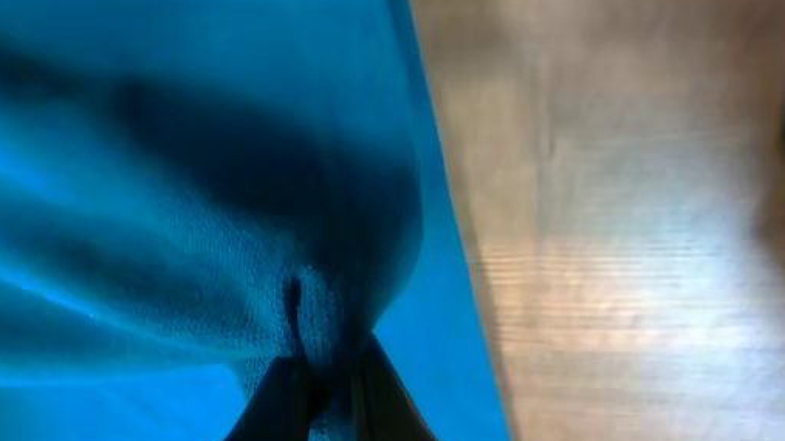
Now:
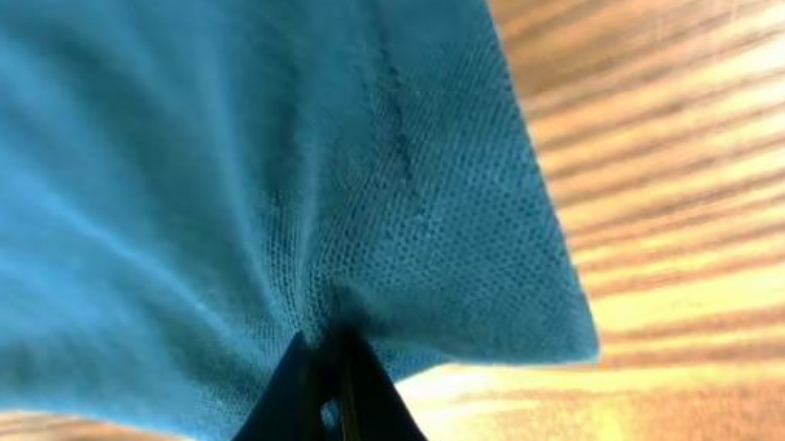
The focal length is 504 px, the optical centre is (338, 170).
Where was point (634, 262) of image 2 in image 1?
out of view
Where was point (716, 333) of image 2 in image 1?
out of view
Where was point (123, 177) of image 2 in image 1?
out of view
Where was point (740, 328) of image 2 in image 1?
out of view
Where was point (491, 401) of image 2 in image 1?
out of view
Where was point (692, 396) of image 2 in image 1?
out of view
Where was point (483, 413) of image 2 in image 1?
out of view
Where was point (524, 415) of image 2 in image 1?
out of view
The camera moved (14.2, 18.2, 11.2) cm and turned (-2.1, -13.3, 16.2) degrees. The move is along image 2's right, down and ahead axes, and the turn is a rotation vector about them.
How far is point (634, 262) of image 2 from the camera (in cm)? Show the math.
In image 1: out of view, so can't triangulate
Depth by eye ≈ 12.5 cm
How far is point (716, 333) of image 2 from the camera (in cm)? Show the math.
In image 1: out of view, so can't triangulate
Depth by eye ≈ 13.0 cm
